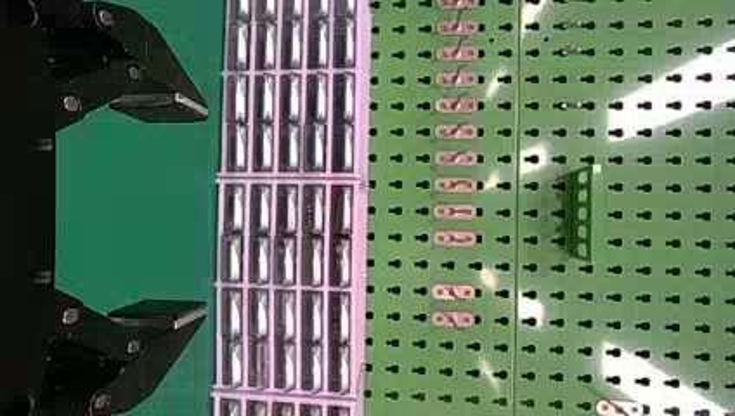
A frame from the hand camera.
1. Tell me the distance from the viewpoint to point <456, 335>. Roughly is fine. Reply in plain English.
I'd say 27 in.
2. Tell me the distance from the viewpoint to point <182, 247>. Roughly is fine. Reply in plain English.
I'd say 20 in.
3. Tell me the distance from the viewpoint to point <371, 37>. Roughly is fine. Reply in plain English.
I'd say 28 in.
4. Tell me the distance from the viewpoint to point <607, 219>. Roughly is fine. Reply in plain English.
I'd say 27 in.
5. Tell me the distance from the viewpoint to point <297, 51>. Roughly is fine. Reply in plain English.
I'd say 23 in.
6. Tell me the distance from the viewpoint to point <715, 162>. Roughly is fine. Reply in plain English.
I'd say 26 in.
